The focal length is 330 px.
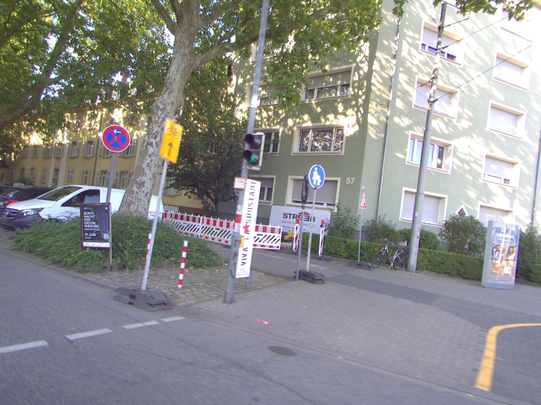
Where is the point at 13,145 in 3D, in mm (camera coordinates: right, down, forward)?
(-36346, -7778, 45604)

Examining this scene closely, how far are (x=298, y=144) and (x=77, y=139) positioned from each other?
90.3 feet

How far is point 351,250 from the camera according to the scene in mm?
13447

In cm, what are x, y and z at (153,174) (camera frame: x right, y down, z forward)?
(-339, -77, 956)

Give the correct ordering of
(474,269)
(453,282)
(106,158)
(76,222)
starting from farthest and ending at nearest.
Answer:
(106,158) > (474,269) > (453,282) > (76,222)

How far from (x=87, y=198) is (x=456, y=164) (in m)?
18.6

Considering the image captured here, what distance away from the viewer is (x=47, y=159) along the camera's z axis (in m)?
38.9

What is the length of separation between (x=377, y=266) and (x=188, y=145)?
11.1m

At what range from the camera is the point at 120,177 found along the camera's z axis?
29.7 meters

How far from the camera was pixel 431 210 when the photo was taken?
19.0 metres

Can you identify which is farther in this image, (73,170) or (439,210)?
(73,170)

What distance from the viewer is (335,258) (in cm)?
1360

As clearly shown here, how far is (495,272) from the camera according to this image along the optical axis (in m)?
12.4

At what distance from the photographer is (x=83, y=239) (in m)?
6.87

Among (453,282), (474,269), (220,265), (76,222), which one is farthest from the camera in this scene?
(474,269)

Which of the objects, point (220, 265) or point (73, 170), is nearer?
point (220, 265)

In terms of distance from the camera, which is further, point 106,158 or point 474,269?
point 106,158

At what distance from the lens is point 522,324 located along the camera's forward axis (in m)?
7.16

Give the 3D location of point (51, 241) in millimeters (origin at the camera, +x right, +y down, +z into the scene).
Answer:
(-4952, 859, 7315)

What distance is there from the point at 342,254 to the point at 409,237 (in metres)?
4.25

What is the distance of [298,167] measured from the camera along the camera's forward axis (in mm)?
18934

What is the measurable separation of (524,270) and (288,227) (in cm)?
1243

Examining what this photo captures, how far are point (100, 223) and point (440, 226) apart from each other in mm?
17553
